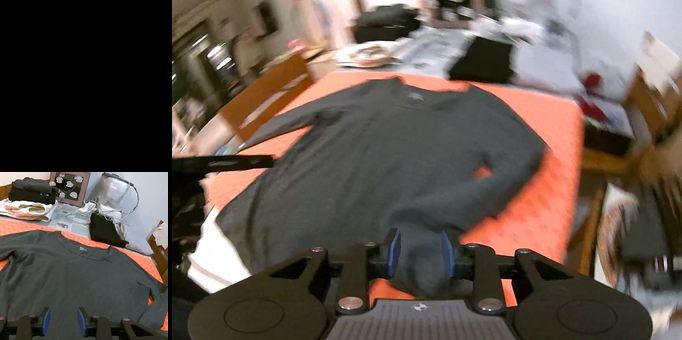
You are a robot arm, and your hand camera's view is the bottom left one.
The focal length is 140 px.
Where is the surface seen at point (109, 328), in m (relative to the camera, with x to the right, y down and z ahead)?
(0.018, 0.046, 0.080)

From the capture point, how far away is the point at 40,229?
1.624 feet

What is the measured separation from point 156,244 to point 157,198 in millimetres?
443

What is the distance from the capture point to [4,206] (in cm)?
55.6

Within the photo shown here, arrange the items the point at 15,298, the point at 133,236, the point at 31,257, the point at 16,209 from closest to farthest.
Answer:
the point at 15,298 → the point at 31,257 → the point at 16,209 → the point at 133,236

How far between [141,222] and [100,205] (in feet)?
1.99

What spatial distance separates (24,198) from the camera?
598 millimetres

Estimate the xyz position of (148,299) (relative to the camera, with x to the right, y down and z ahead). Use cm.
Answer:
(20.0, 12.3, 37.4)

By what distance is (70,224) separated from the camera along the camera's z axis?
0.67m

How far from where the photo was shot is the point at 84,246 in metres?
0.51

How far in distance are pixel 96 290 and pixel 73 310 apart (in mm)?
92

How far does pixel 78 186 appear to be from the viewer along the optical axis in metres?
0.90

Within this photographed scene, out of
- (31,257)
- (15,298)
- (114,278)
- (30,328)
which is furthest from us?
(114,278)

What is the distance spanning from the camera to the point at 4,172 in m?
0.99

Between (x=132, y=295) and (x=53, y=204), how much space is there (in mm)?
554

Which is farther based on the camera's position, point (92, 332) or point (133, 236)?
point (133, 236)

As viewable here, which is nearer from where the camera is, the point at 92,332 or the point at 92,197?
the point at 92,332

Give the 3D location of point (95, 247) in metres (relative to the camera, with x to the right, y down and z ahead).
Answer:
(0.042, -0.033, 0.523)

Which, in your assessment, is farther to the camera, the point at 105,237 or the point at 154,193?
the point at 154,193

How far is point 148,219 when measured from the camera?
1250 mm

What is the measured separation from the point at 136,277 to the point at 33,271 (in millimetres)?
325

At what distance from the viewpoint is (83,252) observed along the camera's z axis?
0.47 meters

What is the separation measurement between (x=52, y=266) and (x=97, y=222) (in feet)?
1.18
